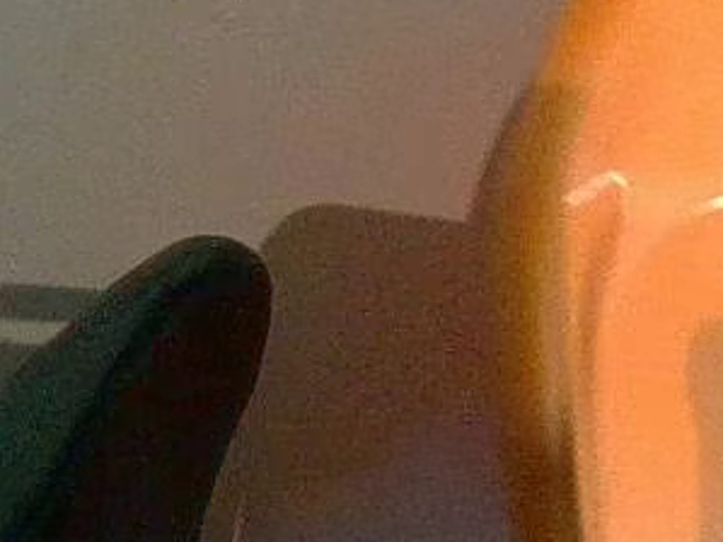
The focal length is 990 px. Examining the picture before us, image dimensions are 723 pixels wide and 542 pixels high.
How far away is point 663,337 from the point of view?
0.456 feet

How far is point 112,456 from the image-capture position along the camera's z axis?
2.95 inches

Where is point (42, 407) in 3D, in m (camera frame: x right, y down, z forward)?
(-0.023, 0.010, 0.074)

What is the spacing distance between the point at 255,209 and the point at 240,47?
20mm

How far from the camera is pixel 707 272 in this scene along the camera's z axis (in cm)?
14.6

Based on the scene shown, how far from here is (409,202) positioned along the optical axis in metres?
0.120

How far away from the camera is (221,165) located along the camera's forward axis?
116 millimetres

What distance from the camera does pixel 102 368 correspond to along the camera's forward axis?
0.077m

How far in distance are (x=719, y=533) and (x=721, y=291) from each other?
36 mm

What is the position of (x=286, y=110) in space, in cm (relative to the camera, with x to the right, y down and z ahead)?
(-0.9, -1.9, 12.1)

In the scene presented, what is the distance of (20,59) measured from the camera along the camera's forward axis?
0.361 feet

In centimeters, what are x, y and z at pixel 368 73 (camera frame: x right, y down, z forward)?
(0.1, -2.5, 12.5)

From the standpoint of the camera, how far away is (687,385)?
5.55 inches

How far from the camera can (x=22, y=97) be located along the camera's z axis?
0.358ft
